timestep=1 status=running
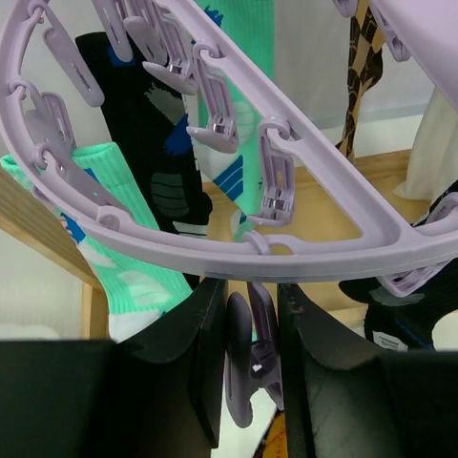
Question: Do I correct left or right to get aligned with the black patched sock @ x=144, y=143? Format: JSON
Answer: {"answer": "left"}

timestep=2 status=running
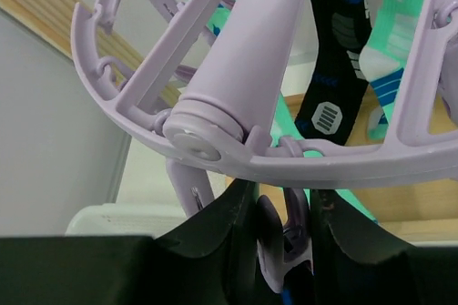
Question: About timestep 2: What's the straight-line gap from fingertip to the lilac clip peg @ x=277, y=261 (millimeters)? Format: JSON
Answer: {"answer_mm": 34}

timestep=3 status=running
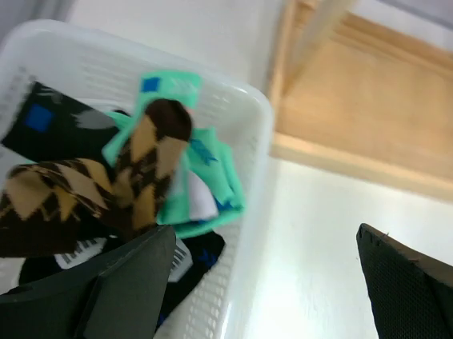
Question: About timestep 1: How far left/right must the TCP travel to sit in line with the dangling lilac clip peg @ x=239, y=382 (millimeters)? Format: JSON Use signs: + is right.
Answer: {"right_mm": -4}

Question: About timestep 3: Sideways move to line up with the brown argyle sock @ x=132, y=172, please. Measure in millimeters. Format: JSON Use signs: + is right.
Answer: {"right_mm": -120}

